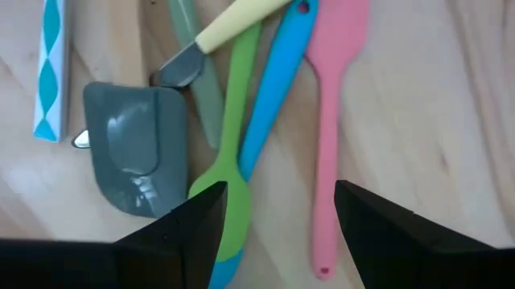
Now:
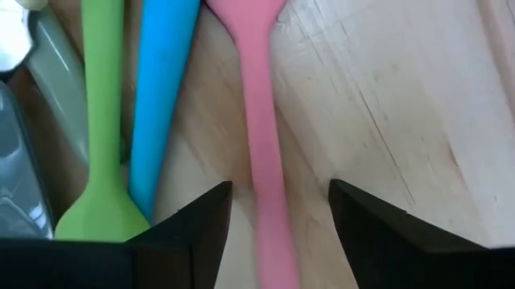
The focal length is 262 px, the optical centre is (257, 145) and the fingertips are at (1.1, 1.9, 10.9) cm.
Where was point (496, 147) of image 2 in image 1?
[470, 158]
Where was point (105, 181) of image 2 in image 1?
[227, 159]
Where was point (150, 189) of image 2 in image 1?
[252, 165]
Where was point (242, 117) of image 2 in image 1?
[316, 128]
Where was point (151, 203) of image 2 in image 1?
[251, 174]
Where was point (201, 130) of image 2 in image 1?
[287, 131]
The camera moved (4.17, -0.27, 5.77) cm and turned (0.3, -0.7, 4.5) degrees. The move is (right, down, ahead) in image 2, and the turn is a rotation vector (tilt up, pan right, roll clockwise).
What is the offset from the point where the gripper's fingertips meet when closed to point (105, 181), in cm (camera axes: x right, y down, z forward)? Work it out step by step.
Match in image 1: (227, 159)
Lens distortion: small
Corrected for the turn = (227, 159) rotated by (-0.3, 0.7, -4.5) degrees = (231, 163)
Disparity in x = 231 - 105 = 126 px
Pixels from centre = 231 - 257 = -26 px
Depth = (focal length * move right - pixels from centre * move ahead) / disparity = (262 * 4.17 - (-26) * 5.77) / 126 = (1092.54 - (-150.02)) / 126 = 1242.56 / 126 = 9.9 cm
Right of the camera = (x - centre x) * depth / focal length = (105 - 257) * 9.9 / 262 = -5.7 cm
Down from the camera = (y - centre y) * depth / focal length = (181 - 145) * 9.9 / 262 = 1.4 cm
Offset = (right, down, depth) - fingertips = (-5.7, 1.4, 9.9) - (1.1, 1.9, 10.9) = (-6.8, -0.5, -1.0) cm
If I closed now, would that point be between the fingertips? no
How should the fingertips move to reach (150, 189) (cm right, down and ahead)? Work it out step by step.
Match in image 1: (252, 165)
Lens distortion: small
Corrected for the turn = (252, 165) rotated by (-0.3, 0.7, -4.5) degrees = (257, 167)
Disparity in x = 257 - 150 = 107 px
Pixels from centre = 257 - 257 = 0 px
Depth = (focal length * move right - pixels from centre * move ahead) / disparity = (262 * 4.17 - 0 * 5.77) / 107 = (1092.54 - 0) / 107 = 1092.54 / 107 = 10.2 cm
Right of the camera = (x - centre x) * depth / focal length = (150 - 257) * 10.2 / 262 = -4.2 cm
Down from the camera = (y - centre y) * depth / focal length = (189 - 145) * 10.2 / 262 = 1.7 cm
Offset = (right, down, depth) - fingertips = (-4.2, 1.7, 10.2) - (1.1, 1.9, 10.9) = (-5.3, -0.2, -0.7) cm
If I closed now, would that point be between the fingertips? no
